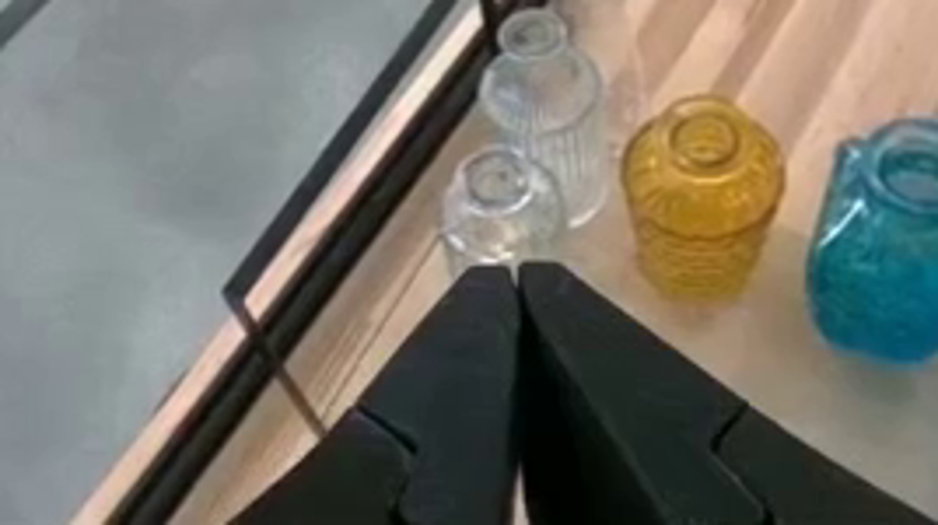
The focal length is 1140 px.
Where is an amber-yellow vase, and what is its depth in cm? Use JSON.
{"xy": [705, 169], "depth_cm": 48.9}
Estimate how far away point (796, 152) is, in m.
0.651
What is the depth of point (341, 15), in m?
1.970
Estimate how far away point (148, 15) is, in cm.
205.0
